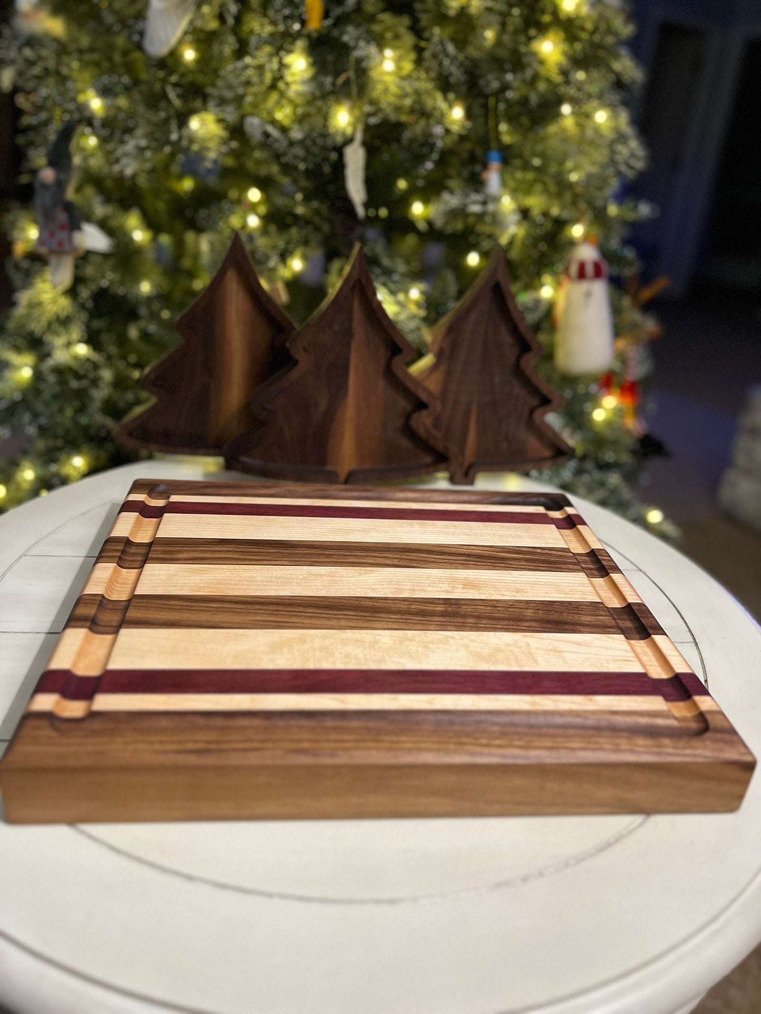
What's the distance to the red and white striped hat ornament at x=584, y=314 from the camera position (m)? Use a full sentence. From where the picture was taken, the red and white striped hat ornament at x=584, y=314 is about 1.324 metres away.
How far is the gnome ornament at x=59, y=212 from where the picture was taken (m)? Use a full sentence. Seen from the camera, the gnome ornament at x=59, y=212 lies at a depth of 1.214 metres.
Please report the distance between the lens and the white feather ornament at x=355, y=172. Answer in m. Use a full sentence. The depth at the white feather ornament at x=355, y=172 is 1.166 metres.
